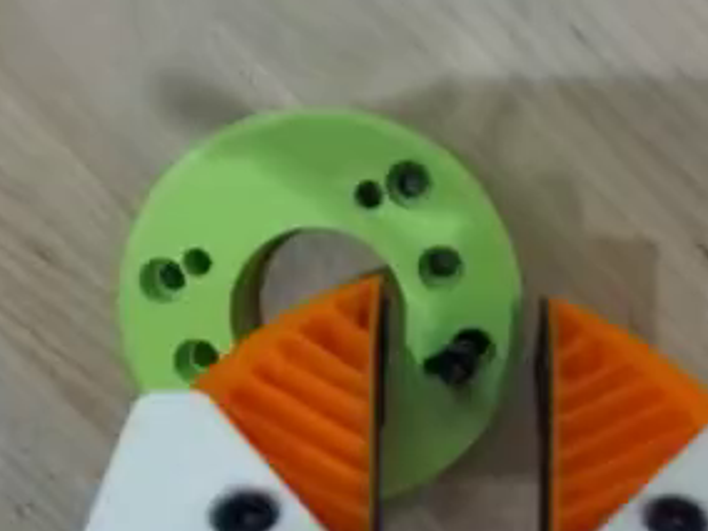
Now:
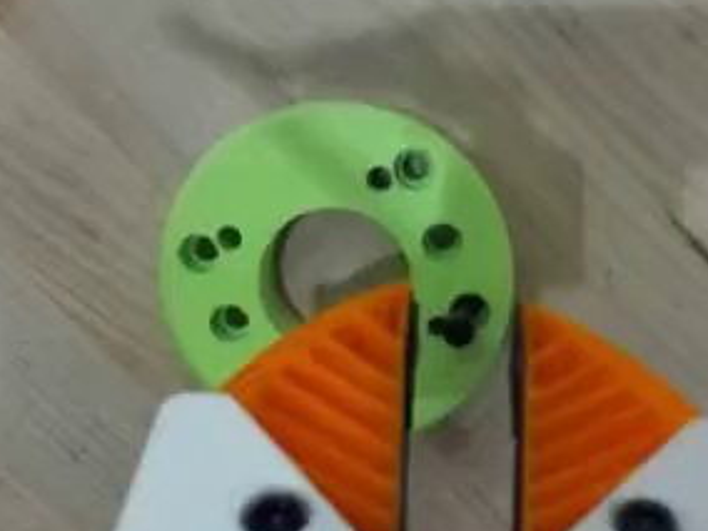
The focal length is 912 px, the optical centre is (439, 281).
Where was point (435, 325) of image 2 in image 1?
[432, 364]
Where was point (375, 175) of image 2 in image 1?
[364, 191]
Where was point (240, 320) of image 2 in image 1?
[210, 358]
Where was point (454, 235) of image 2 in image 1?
[455, 260]
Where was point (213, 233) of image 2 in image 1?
[179, 256]
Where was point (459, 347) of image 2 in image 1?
[458, 386]
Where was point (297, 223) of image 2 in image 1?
[277, 247]
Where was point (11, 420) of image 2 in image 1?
out of view
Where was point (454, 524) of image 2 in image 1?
out of view
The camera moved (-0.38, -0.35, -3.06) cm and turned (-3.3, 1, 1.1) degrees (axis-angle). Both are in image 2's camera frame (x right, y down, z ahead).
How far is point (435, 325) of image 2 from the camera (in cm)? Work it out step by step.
Same point in image 1: (432, 364)
Lens distortion: small
With the camera's turn undone = (432, 364) rotated by (3.3, -1, -1.1) degrees = (417, 312)
Shift in x = 417 - 435 = -18 px
Pixels from centre = 417 - 439 = -22 px
Depth = (focal length * move right - pixels from centre * move ahead) / shift = (912 * (-0.38) - (-22) * (-3.06)) / (-18) = (-346.56 - 67.32) / (-18) = -413.88 / (-18) = 23.0 cm
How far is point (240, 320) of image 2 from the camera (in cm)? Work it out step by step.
Same point in image 1: (210, 358)
Lens distortion: small
With the camera's turn undone = (210, 358) rotated by (3.3, -1, -1.1) degrees = (195, 310)
Shift in x = 195 - 240 = -45 px
Pixels from centre = 195 - 439 = -244 px
Depth = (focal length * move right - pixels from centre * move ahead) / shift = (912 * (-0.38) - (-244) * (-3.06)) / (-45) = (-346.56 - 746.64) / (-45) = -1093.2 / (-45) = 24.3 cm
